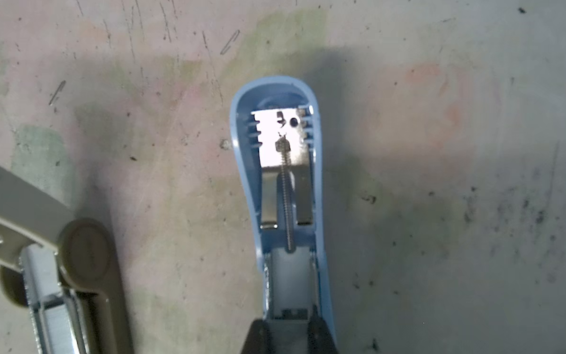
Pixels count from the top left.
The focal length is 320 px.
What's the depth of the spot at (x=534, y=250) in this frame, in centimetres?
11.1 centimetres
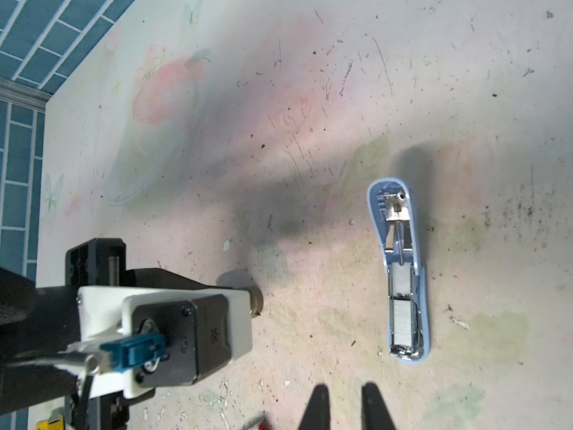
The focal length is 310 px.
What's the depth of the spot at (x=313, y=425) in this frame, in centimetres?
7.5 centimetres
